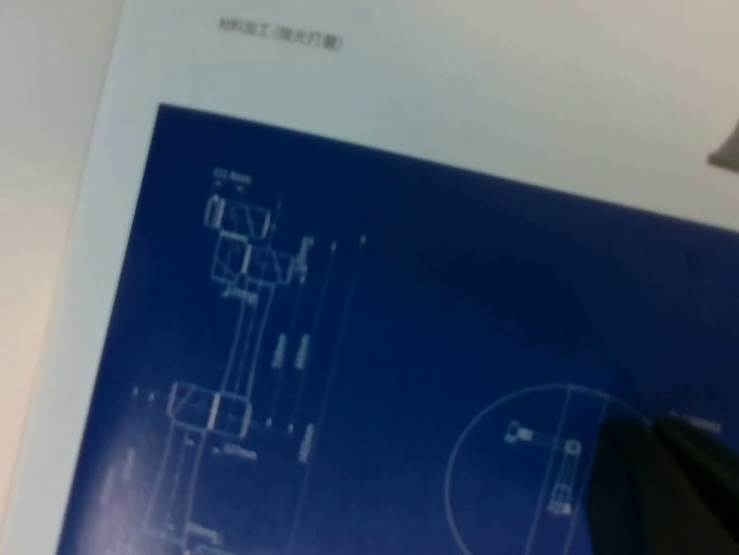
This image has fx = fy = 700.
**Which is nearest the camera out of the surface at (687, 176) and the surface at (152, 434)?**
It's the surface at (687, 176).

**What is the true 3D distance from the surface at (28, 104) to the surface at (36, 246)? (in mm)**
Looks like 29 mm.

**Which one's further back, the surface at (621, 304) or the surface at (28, 104)?**
The more distant is the surface at (28, 104).

**What's the depth to the surface at (36, 246)? (in mm)**
It's 144 mm away.

**Give an estimate of the distance between the surface at (687, 176) and the surface at (254, 419). (in mm)**
It comes to 88 mm.

